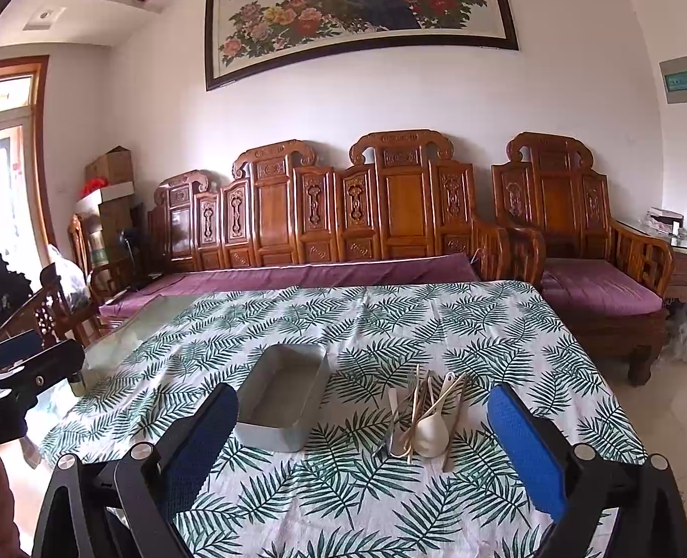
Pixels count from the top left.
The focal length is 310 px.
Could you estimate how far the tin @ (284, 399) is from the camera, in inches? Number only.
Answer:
19.4
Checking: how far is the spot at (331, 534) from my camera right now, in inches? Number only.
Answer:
10.1
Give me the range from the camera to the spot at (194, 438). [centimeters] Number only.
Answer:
7.7
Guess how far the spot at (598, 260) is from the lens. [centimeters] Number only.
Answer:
116.0
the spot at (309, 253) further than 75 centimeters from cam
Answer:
Yes
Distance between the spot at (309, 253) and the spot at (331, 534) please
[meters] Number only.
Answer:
1.430
